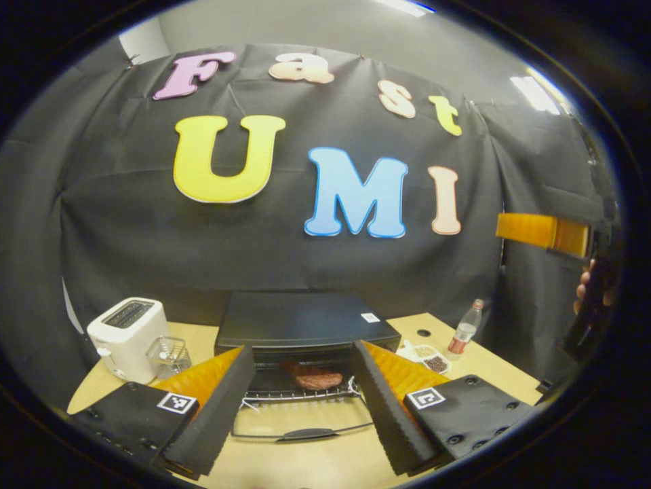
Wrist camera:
Between the brown patty at pixel (314, 377) and the plastic bottle at pixel (464, 330), how far is it?
Answer: Around 41.6 cm, point to point.
Of the two, the brown patty at pixel (314, 377) and point (435, 130), which is closest to the camera?
Answer: The brown patty at pixel (314, 377), it seems.
What is the depth value of the plastic bottle at pixel (464, 330)?
Answer: 45.8 cm.
Find the distance between point (259, 385) and the camera.
Answer: Roughly 36.7 cm from the viewpoint.
Which lies at the greater depth: point (301, 180) or point (439, 261)?
Answer: Point (439, 261), by depth.
